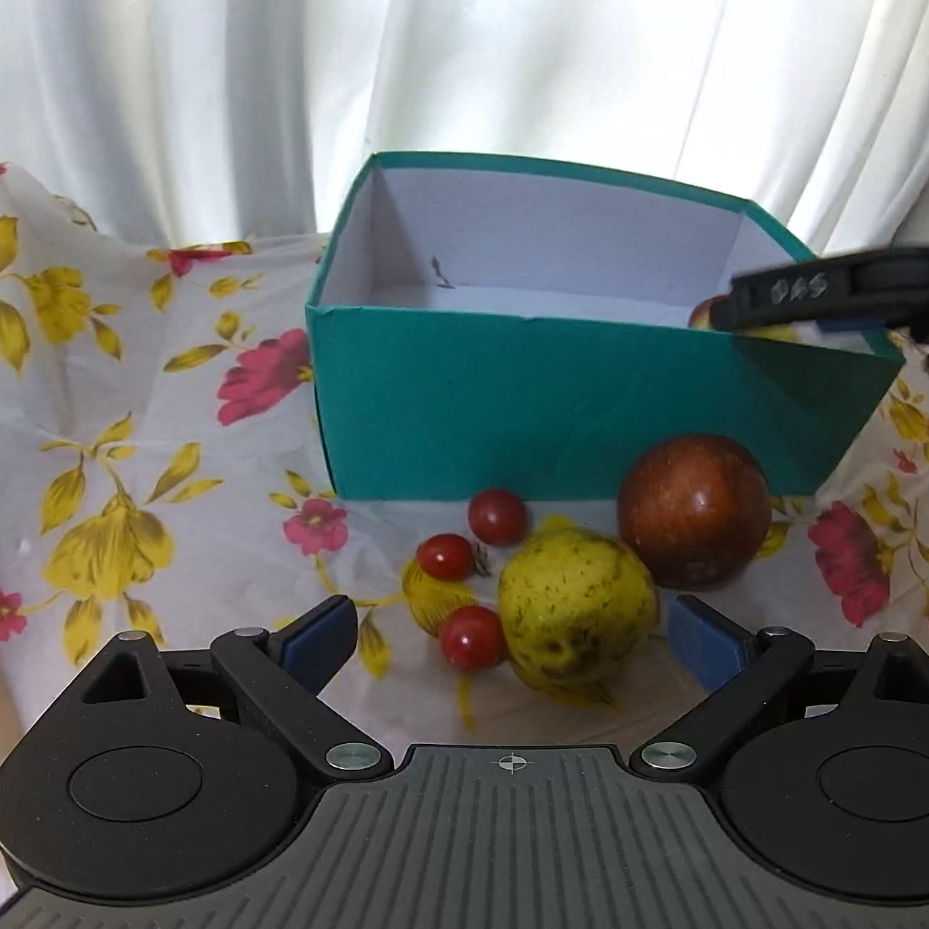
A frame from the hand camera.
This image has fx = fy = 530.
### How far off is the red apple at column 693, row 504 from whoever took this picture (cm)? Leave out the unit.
20.9

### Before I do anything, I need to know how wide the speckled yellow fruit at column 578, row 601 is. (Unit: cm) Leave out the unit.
5.7

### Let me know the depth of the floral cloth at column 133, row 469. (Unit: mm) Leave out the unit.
242

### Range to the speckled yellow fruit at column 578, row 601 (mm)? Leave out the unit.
174

